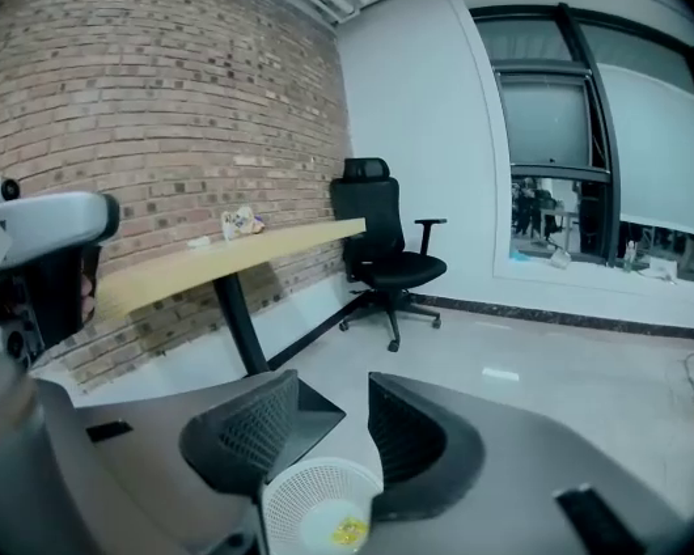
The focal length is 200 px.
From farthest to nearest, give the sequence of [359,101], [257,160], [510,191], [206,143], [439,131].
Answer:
[359,101] > [439,131] > [510,191] > [257,160] > [206,143]

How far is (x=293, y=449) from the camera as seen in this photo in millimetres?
551

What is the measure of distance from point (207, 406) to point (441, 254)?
1536 millimetres

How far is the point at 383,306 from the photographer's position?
149.0cm

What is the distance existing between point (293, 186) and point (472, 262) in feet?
4.19

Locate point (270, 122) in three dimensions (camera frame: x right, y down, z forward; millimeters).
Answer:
(-396, -827, 839)

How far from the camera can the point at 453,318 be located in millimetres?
1317

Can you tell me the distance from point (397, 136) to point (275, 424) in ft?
5.48

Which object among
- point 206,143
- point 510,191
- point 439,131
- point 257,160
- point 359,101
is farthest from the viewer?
point 359,101

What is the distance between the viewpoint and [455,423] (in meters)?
0.06

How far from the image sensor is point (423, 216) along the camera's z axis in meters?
1.36

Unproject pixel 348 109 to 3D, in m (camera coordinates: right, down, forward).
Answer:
(0.035, -1.408, 1.355)

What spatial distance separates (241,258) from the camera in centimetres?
25.4

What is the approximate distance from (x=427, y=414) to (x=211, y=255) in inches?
10.54

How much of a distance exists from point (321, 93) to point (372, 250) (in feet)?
3.97

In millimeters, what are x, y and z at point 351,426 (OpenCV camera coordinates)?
(25, 581, 668)

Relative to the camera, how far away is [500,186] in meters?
1.02

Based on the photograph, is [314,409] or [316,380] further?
[316,380]

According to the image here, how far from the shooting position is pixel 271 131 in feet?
2.82

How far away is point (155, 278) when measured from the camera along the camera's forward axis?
163mm

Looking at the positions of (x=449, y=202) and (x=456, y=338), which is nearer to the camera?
(x=456, y=338)

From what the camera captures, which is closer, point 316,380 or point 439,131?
point 316,380

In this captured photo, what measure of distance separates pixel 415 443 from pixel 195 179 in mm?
954
